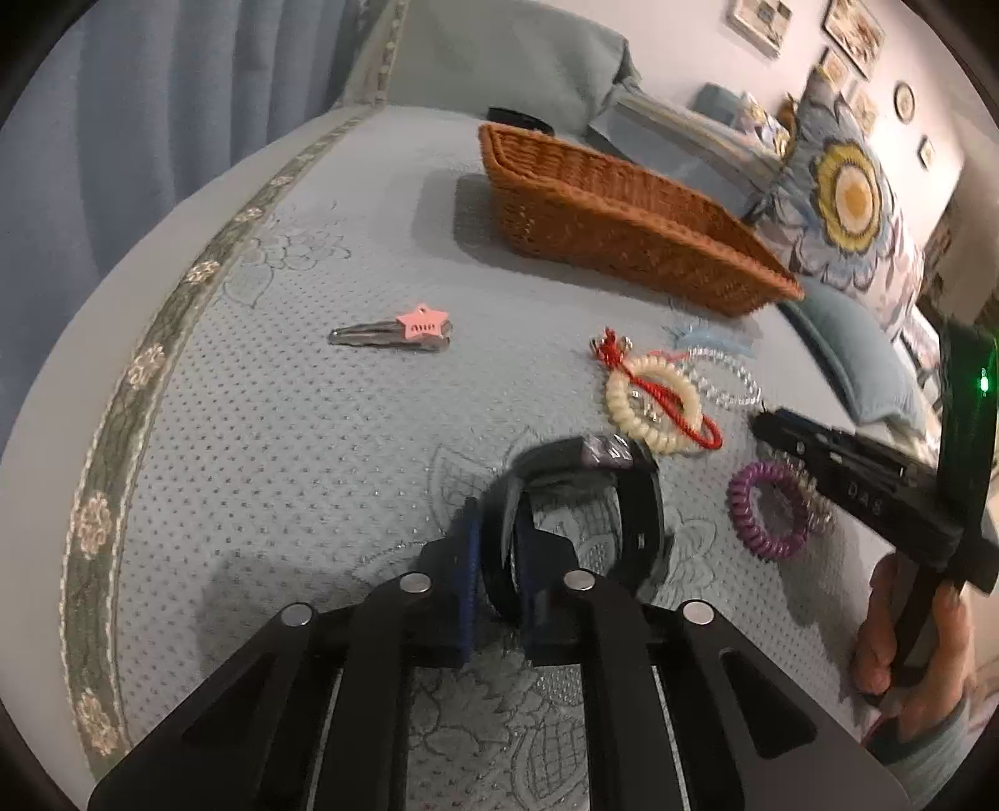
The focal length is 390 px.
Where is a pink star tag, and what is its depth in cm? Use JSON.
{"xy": [421, 322], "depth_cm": 16.6}
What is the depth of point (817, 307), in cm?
37.7
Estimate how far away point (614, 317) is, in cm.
22.9
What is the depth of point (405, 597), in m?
0.074
